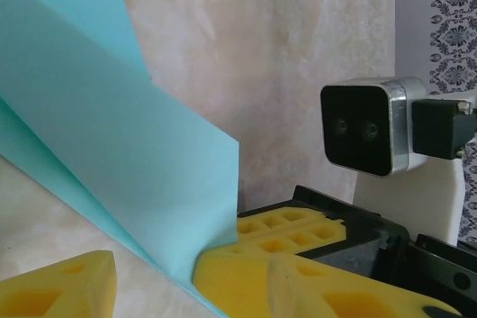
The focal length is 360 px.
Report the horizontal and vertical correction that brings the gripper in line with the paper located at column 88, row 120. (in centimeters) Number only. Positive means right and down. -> -3.2, -3.0
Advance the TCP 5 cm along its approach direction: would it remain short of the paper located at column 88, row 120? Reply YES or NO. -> NO
